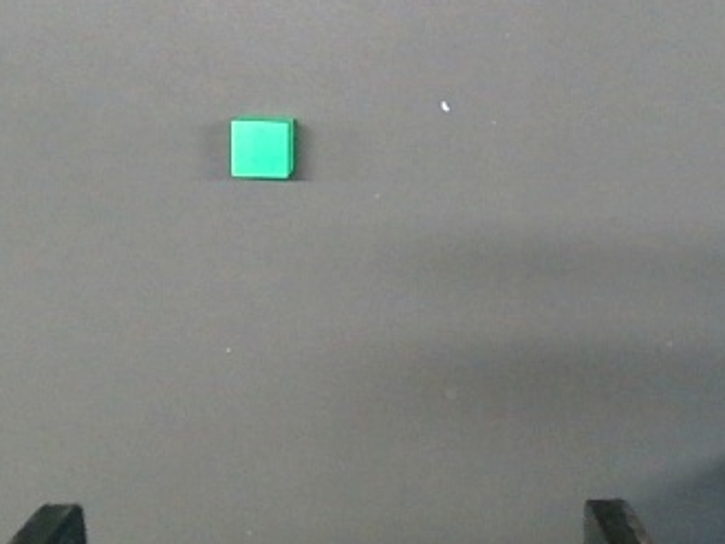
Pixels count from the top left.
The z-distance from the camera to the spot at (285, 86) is 556 millimeters.
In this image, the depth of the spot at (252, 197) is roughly 576 millimeters.
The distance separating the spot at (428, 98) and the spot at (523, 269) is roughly 134 millimeters.
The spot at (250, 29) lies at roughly 548 millimeters from the camera.
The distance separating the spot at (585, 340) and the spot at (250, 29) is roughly 309 millimeters.
